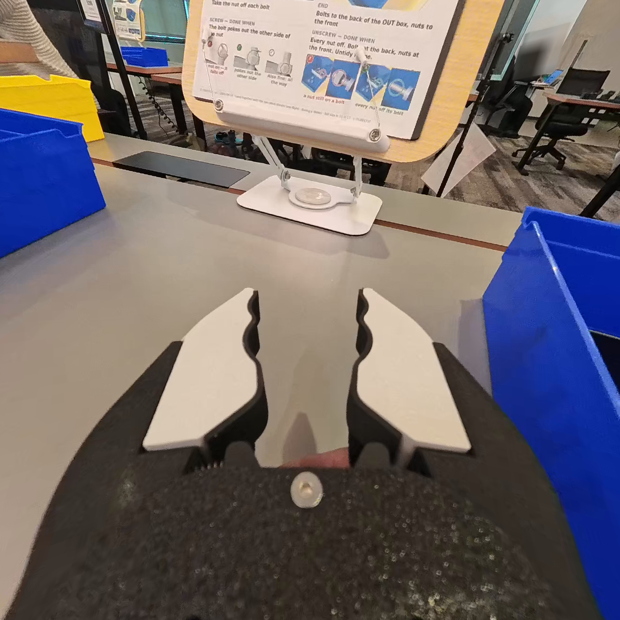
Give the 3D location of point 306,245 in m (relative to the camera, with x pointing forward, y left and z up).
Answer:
(0.359, 0.005, 0.089)

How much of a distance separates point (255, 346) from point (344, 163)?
1879 millimetres

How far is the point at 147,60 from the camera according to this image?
2.145 meters

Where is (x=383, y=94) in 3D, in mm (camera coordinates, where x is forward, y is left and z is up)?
(280, -79, 232)

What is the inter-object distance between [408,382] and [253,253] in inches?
11.51

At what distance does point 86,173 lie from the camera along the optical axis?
0.342m

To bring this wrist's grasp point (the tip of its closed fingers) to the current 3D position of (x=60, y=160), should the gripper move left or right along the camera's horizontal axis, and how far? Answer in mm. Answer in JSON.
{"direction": "left", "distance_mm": 295}

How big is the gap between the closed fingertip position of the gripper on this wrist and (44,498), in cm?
19.0

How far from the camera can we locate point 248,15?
0.977ft

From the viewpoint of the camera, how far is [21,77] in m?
0.513

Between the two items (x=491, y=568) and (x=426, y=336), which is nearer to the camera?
(x=491, y=568)

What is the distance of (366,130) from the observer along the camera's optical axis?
273mm

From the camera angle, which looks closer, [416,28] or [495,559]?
[495,559]

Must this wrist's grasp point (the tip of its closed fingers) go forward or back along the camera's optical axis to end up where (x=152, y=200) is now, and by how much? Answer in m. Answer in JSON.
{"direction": "forward", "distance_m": 0.270}

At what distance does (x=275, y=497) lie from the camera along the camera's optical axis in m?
0.048

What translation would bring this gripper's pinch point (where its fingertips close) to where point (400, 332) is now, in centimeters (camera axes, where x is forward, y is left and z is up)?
(-4.8, -3.4, -1.8)

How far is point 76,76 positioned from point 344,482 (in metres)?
1.676

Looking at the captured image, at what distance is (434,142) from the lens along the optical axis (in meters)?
0.278

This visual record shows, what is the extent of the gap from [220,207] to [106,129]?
114.2cm

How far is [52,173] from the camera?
0.305 m

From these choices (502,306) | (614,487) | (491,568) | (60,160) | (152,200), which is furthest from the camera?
(152,200)

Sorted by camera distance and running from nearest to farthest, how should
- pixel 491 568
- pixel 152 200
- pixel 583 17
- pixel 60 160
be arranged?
pixel 491 568, pixel 60 160, pixel 152 200, pixel 583 17

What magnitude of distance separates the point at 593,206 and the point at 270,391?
3.004 m

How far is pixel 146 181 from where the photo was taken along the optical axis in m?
0.462

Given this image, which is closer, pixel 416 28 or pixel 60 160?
pixel 416 28

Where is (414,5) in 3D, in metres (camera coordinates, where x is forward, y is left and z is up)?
(0.257, -0.103, 0.301)

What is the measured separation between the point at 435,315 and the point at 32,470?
33.7cm
